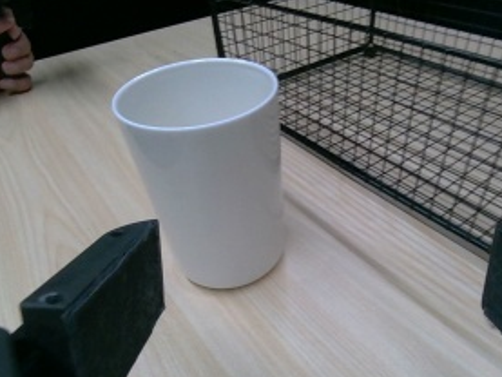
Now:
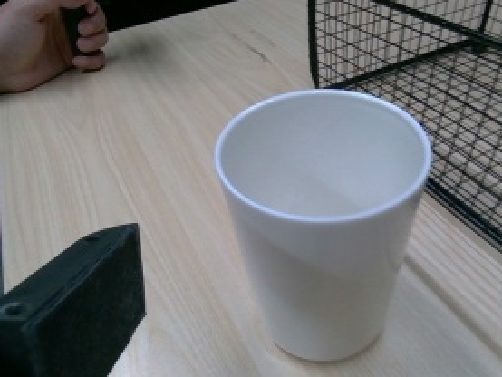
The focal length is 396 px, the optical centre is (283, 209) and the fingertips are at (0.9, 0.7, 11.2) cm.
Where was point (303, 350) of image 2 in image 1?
[214, 280]
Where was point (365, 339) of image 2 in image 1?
[267, 265]
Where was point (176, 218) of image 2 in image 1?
[104, 202]
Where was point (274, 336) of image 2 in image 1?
[188, 272]
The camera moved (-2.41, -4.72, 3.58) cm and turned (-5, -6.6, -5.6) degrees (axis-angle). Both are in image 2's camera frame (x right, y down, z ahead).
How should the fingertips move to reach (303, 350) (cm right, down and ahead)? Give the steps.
Same point in image 1: (214, 280)
Lens distortion: small
Corrected for the turn = (214, 280) rotated by (5, 6.6, 5.6) degrees = (256, 239)
Disparity in y = 239 - 350 = -111 px
Pixels from centre = 239 - 209 = 30 px
Depth = (focal length * move down - pixels from centre * move ahead) / disparity = (396 * (-4.72) - 30 * 3.58) / (-111) = (-1869.12 - 107.4) / (-111) = -1976.52 / (-111) = 17.8 cm
Right of the camera = (x - centre x) * depth / focal length = (303 - 283) * 17.8 / 396 = 0.9 cm
Down from the camera = (y - centre y) * depth / focal length = (350 - 209) * 17.8 / 396 = 6.3 cm
Offset = (right, down, depth) - fingertips = (0.9, 6.3, 17.8) - (0.9, 0.7, 11.2) = (0.0, 5.6, 6.6) cm
Between the fingers? no
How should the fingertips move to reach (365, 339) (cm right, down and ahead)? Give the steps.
Same point in image 1: (267, 265)
Lens distortion: small
Corrected for the turn = (267, 265) rotated by (5, 6.6, 5.6) degrees = (309, 231)
Disparity in y = 231 - 339 = -108 px
Pixels from centre = 231 - 209 = 22 px
Depth = (focal length * move down - pixels from centre * move ahead) / disparity = (396 * (-4.72) - 22 * 3.58) / (-108) = (-1869.12 - 78.76) / (-108) = -1947.88 / (-108) = 18.0 cm
Right of the camera = (x - centre x) * depth / focal length = (365 - 283) * 18.0 / 396 = 3.7 cm
Down from the camera = (y - centre y) * depth / focal length = (339 - 209) * 18.0 / 396 = 5.9 cm
Offset = (right, down, depth) - fingertips = (3.7, 5.9, 18.0) - (0.9, 0.7, 11.2) = (2.8, 5.2, 6.8) cm
Between the fingers? no
